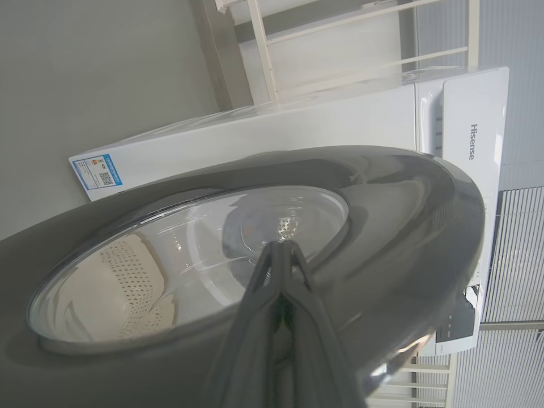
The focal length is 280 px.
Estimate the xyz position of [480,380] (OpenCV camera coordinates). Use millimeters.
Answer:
(1067, 908, 1329)

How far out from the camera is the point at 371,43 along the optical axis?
3.329 ft

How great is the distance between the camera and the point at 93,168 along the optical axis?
591mm

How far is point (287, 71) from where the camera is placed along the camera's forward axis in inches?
44.70

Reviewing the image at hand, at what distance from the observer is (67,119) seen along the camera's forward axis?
590mm

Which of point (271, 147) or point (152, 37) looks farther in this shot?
point (152, 37)

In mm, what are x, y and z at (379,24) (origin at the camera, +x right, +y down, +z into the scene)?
(401, -671, 981)

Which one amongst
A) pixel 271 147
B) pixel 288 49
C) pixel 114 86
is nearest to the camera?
pixel 271 147

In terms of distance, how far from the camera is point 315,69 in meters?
1.106

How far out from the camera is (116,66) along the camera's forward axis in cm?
71.1

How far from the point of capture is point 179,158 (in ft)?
1.677

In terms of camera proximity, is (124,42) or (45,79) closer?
(45,79)

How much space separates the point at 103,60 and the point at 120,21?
150 millimetres

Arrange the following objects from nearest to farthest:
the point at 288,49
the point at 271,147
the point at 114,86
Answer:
the point at 271,147, the point at 114,86, the point at 288,49

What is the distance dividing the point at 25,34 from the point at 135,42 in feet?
0.954

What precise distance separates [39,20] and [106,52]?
0.152 m

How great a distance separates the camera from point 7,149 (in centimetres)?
49.3

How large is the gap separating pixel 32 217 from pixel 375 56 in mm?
1152

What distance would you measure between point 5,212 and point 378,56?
46.47 inches

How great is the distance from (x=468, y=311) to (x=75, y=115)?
2.953 feet

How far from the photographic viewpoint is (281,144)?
45.3cm

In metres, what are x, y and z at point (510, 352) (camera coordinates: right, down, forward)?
(1.143, 0.715, 1.232)

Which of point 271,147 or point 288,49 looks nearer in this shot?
point 271,147
